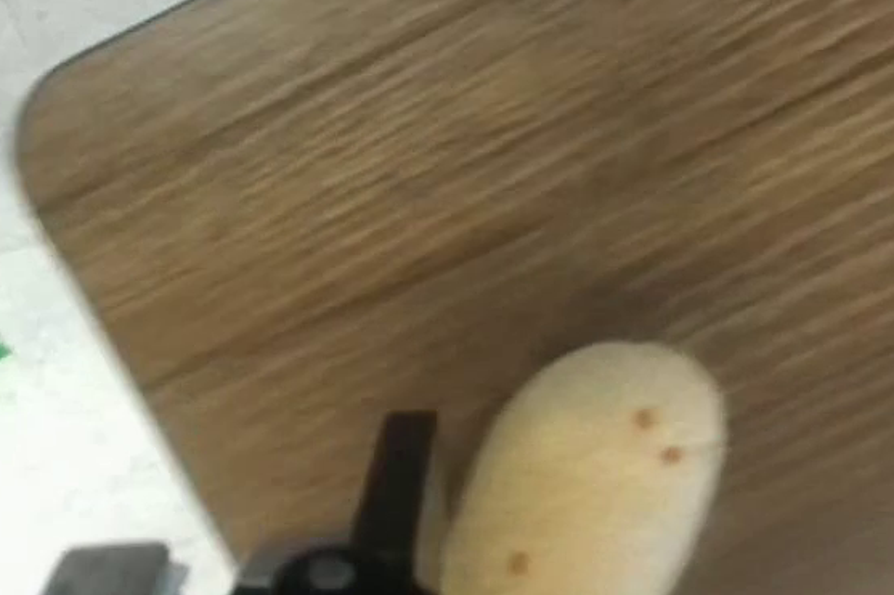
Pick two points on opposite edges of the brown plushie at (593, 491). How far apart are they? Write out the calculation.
Real size: about 4.3 cm
Endpoints: (479, 447), (700, 533)
Size in pixels = sqrt((700 - 479)^2 + (533 - 447)^2) = 237 px
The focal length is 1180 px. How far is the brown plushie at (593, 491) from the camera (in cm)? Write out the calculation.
Distance = focal length * real size / size in pixels = 1180 * 4.3 / 237 = 21.4 cm
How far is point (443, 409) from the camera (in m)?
0.211
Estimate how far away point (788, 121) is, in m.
0.207
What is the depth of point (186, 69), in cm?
19.5
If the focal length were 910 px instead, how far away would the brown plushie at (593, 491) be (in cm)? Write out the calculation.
Distance = focal length * real size / size in pixels = 910 * 4.3 / 237 = 16.5 cm
